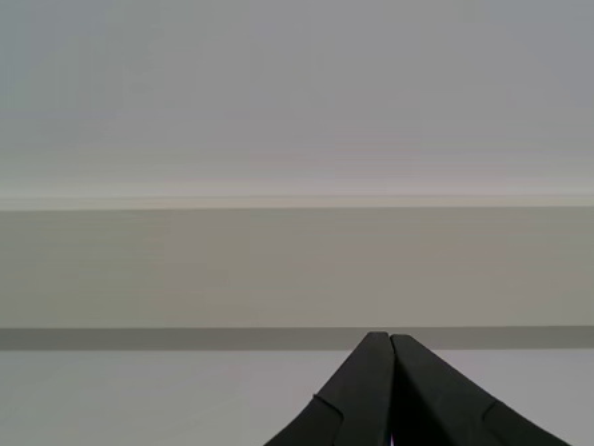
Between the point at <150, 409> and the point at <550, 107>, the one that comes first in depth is the point at <550, 107>.
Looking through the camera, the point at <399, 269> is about 48.1 cm away.
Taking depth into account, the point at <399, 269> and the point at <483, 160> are 12.9 cm apart.
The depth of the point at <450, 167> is 49.0 cm.
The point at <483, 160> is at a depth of 48.5 cm.
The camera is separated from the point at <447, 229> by 46.7 cm.
